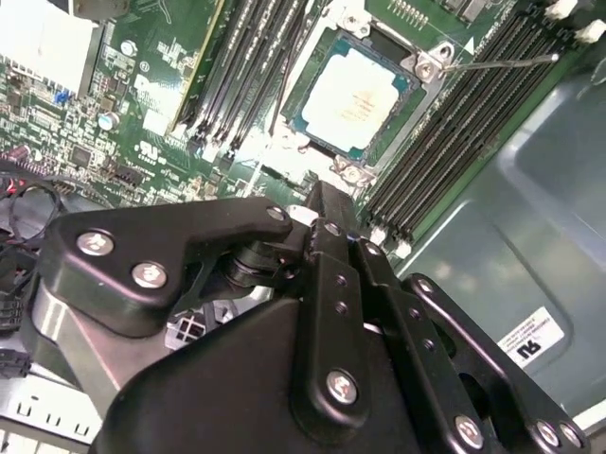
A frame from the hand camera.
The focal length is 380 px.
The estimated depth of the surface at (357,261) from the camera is 12.3 cm.
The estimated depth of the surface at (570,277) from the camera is 14.9 cm.
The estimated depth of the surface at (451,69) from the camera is 19.2 cm.
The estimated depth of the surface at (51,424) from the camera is 24.9 cm.
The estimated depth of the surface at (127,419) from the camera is 5.0 cm.
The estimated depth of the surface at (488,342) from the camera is 10.6 cm.
